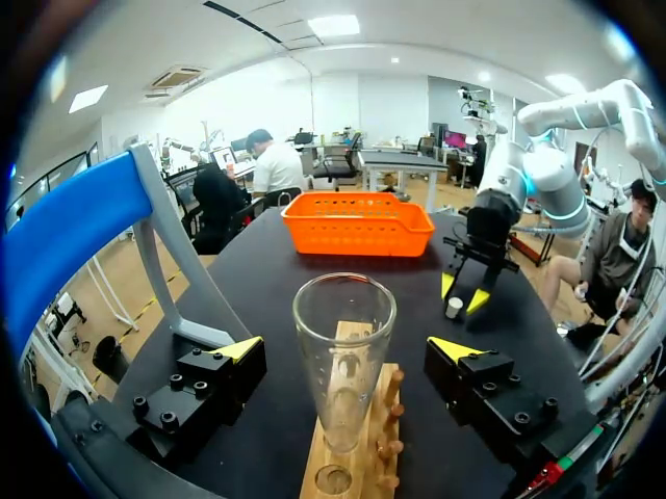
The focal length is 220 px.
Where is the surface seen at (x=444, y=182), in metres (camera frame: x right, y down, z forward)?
(2.152, -1.649, 4.144)

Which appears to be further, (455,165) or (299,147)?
(455,165)

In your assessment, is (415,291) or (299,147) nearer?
(415,291)

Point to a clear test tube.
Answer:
(343,358)

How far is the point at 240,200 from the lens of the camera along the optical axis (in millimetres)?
1063

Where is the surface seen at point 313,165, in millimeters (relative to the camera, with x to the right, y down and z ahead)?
(-520, -1658, 3618)

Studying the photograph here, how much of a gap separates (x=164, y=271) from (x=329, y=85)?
478.9 cm

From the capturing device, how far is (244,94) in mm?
3928

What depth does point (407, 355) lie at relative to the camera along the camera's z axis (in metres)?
0.254

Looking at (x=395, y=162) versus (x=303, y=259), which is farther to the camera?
(x=395, y=162)

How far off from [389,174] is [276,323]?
12.610 ft

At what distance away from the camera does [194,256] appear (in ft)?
0.593

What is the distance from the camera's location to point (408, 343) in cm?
26.8

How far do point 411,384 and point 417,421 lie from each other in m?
0.049

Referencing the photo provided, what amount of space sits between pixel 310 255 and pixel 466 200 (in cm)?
367.5

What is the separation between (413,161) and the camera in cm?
159.1

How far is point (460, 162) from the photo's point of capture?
377.0cm

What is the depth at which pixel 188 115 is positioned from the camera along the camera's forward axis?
3.380 m
